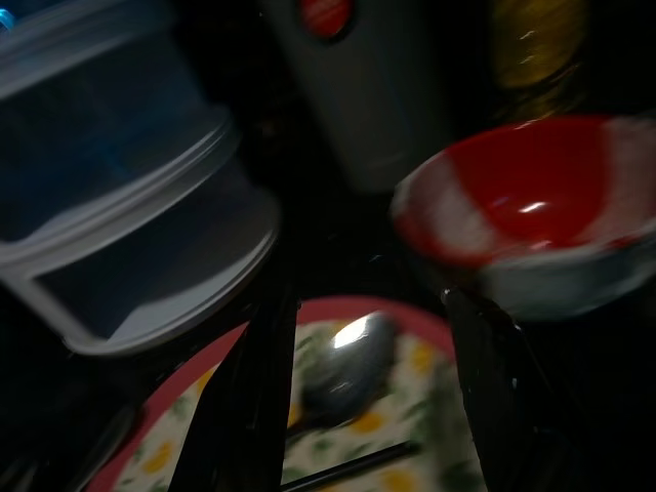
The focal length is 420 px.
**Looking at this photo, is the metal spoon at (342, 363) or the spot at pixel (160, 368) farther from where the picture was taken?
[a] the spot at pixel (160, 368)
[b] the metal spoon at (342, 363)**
[a]

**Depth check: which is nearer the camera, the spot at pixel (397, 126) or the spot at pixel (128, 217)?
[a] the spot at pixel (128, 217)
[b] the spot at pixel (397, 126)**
[a]

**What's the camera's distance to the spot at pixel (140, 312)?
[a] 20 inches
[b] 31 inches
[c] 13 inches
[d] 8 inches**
[c]

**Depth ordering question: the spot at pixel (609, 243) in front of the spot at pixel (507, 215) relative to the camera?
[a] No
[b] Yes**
[b]

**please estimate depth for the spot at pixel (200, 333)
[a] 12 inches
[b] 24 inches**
[a]

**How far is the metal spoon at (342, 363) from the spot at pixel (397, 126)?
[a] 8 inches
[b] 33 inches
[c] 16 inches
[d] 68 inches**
[a]

